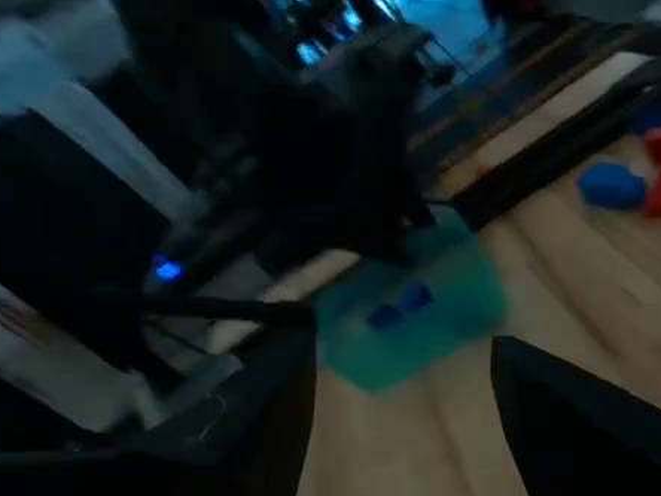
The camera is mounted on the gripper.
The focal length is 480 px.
If this photo were printed and then turned round through a full circle, which side would the small blue block at [612, 186] be on, left or right? right
Which way should the camera pan to bring the small blue block at [612, 186] to the middle of the frame: left or right? right
